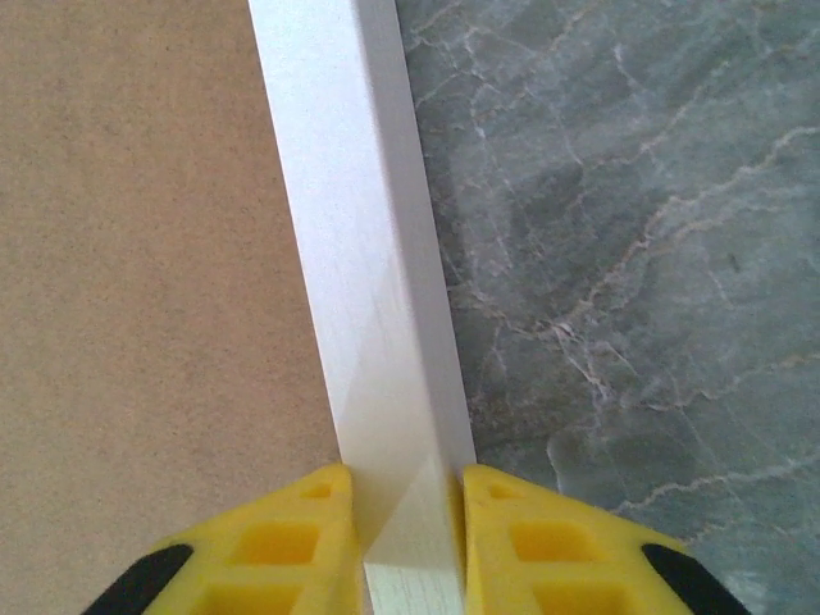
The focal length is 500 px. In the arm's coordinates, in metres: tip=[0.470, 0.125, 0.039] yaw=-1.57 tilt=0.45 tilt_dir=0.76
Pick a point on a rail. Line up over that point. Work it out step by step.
Rail: at (365, 256)
Where the gripper would land: (417, 491)
Offset right in the picture ≈ -0.006 m
Offset up in the picture ≈ 0.044 m
Picture right, in the arm's axes = (cos(yaw), sin(yaw)) = (cos(-1.57), sin(-1.57)) = (0.001, -1.000)
Picture up, in the arm's axes = (-sin(yaw), cos(yaw)) = (1.000, 0.001)
Move = offset right · picture right + offset up · picture up = -0.006 · (0.001, -1.000) + 0.044 · (1.000, 0.001) = (0.044, 0.006) m
New position = tip + move = (0.470, 0.125) + (0.044, 0.006) = (0.514, 0.131) m
Distance to move = √(0.044² + 0.006²) = 0.044 m
Lined up already (within 0.02 m)? 0.044 ≥ 0.02, so no
